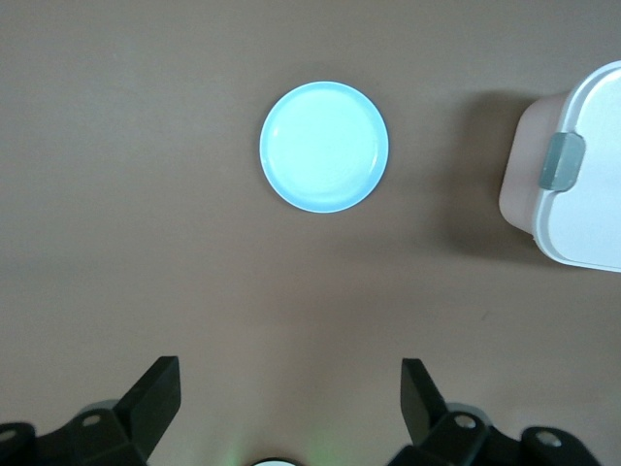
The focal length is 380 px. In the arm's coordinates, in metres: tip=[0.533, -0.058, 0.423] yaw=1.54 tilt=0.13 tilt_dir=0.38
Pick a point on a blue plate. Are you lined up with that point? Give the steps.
Blue plate: at (324, 135)
Going straight down, the gripper lands at: (292, 220)
Error right in the picture: about 0.050 m
Error up in the picture: about 0.127 m
Picture right, in the arm's axes = (cos(yaw), sin(yaw)) = (cos(1.54), sin(1.54)) = (0.031, 1.000)
Picture up, in the arm's axes = (-sin(yaw), cos(yaw)) = (-1.000, 0.031)
Move = error right * picture right + error up * picture up = 0.050 * (0.031, 1.000) + 0.127 * (-1.000, 0.031) = (-0.125, 0.054) m
Goal = tip + move = (0.533, -0.058) + (-0.125, 0.054) = (0.408, -0.004) m
Length of the move = sqrt((-0.125)^2 + 0.054^2) = 0.136 m
Lined up (within 0.02 m)? 0.136 >= 0.02, so no
